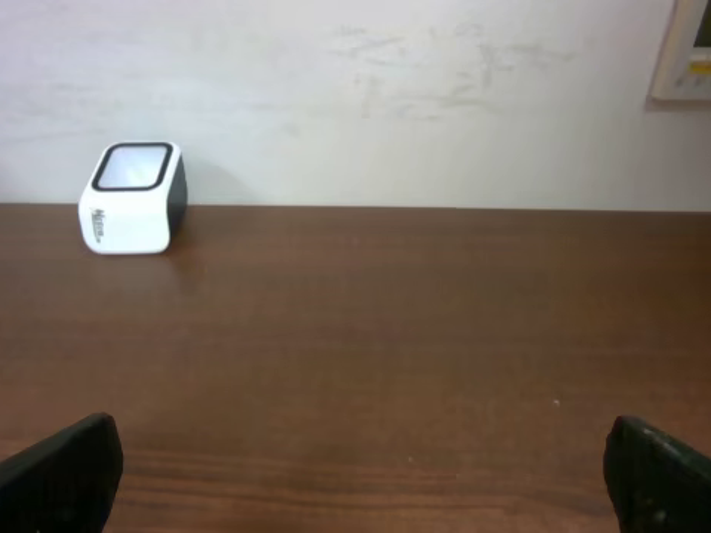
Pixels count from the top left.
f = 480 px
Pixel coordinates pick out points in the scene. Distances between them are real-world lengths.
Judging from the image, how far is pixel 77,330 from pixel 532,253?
17.6 inches
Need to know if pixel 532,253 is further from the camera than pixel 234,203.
no
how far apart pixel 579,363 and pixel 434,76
14.0 inches
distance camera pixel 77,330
15.7 inches
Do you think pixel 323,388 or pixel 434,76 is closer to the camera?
pixel 323,388
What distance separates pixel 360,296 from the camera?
17.6 inches
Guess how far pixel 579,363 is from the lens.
14.4 inches
